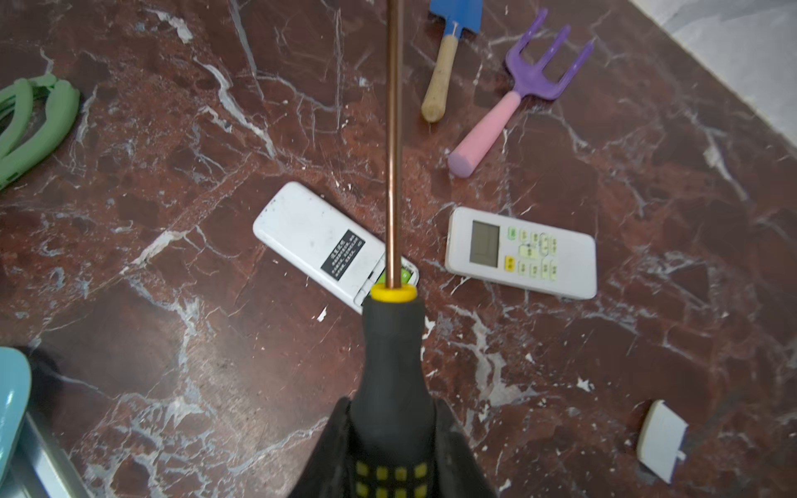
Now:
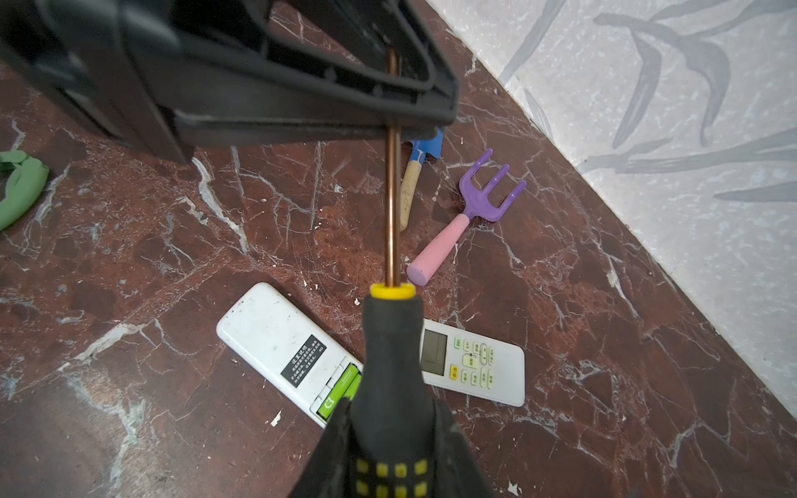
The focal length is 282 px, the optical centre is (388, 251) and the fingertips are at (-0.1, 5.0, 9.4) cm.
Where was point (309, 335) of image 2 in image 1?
[346, 230]
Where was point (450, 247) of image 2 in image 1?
[497, 135]
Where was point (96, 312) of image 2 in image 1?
[143, 222]
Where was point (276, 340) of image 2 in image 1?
[312, 235]
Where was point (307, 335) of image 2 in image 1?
[344, 230]
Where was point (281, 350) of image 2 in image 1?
[318, 245]
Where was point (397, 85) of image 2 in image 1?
out of view
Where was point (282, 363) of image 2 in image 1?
[321, 258]
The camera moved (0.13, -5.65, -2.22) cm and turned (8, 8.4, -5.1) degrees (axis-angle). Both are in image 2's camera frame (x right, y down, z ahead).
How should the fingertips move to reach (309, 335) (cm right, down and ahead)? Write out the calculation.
Match in image 1: (346, 230)
Lens distortion: small, but non-square pixels can throw off triangulation
Depth: about 24.2 cm
Right of the camera: about -6.7 cm
Down from the camera: about 6.8 cm
From the fingertips = (right, down, depth) - fingertips = (-6.7, 6.8, 24.2) - (-0.1, 5.0, 9.4) = (-6.6, 1.8, 14.8) cm
Would closing now pinch that exact spot? no
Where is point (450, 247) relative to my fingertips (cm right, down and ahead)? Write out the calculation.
Match in image 1: (497, 135)
Lens distortion: small, but non-square pixels can throw off triangulation
Depth: about 31.6 cm
Right of the camera: about 7.0 cm
Down from the camera: about -0.3 cm
From the fingertips = (right, down, depth) - fingertips = (7.0, -0.3, 31.6) - (-0.1, 5.0, 9.4) = (7.1, -5.3, 22.2) cm
Would closing now pinch that exact spot? no
